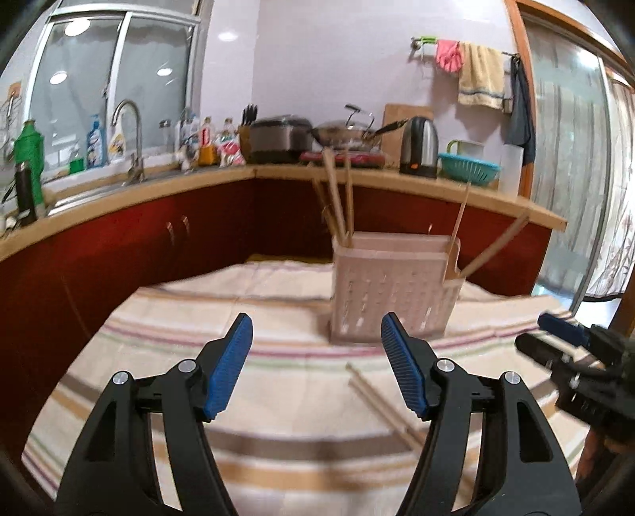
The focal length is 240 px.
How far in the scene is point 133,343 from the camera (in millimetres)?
285

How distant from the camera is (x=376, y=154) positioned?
3.148ft

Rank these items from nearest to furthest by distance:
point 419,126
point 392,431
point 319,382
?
point 392,431 < point 319,382 < point 419,126

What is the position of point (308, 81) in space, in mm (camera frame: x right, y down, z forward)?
(-60, -1077, 1228)

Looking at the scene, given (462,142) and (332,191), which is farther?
(462,142)

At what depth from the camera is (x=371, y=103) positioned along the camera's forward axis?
44.03 inches

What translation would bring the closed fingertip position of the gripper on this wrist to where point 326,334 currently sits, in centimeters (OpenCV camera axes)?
(1.2, 8.1, 21.9)

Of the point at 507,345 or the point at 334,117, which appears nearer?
the point at 507,345

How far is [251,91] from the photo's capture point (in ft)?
4.667

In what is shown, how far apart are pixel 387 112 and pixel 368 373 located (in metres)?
1.234

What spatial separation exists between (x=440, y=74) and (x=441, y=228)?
90.9cm

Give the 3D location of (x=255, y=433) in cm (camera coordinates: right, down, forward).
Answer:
(-6.4, 18.4, 19.9)

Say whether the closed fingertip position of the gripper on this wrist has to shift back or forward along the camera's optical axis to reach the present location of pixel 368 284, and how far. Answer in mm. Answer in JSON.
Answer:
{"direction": "forward", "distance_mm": 152}

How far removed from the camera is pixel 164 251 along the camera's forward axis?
64.3cm

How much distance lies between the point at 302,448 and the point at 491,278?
72.8 centimetres

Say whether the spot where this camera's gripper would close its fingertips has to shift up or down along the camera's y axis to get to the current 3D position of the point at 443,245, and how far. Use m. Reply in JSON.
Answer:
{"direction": "up", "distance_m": 0.050}

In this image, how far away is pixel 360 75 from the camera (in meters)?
1.076

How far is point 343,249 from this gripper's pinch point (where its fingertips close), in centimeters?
15.0

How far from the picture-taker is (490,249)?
26.2 cm

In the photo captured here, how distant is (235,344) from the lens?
95 millimetres

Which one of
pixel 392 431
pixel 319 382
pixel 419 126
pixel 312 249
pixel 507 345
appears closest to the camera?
pixel 392 431

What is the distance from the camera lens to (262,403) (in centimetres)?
23.6

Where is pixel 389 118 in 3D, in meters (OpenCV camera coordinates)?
(0.367, -0.710, 1.083)

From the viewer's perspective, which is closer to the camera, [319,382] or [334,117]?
[319,382]

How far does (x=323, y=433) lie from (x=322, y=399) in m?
0.045

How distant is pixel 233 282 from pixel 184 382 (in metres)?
0.459

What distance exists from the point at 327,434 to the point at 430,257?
0.751ft
